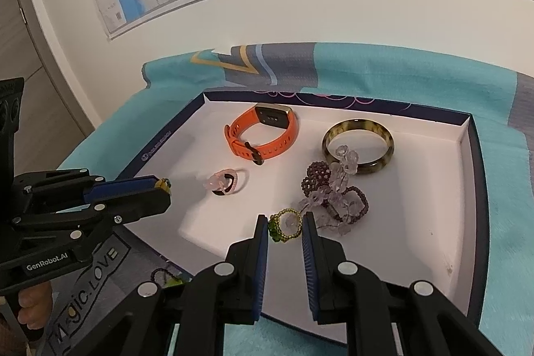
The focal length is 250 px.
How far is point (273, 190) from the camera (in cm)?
19.8
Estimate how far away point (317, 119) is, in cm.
24.3
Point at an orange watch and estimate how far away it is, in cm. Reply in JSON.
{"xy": [271, 115], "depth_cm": 24.6}
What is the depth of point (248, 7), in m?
0.31
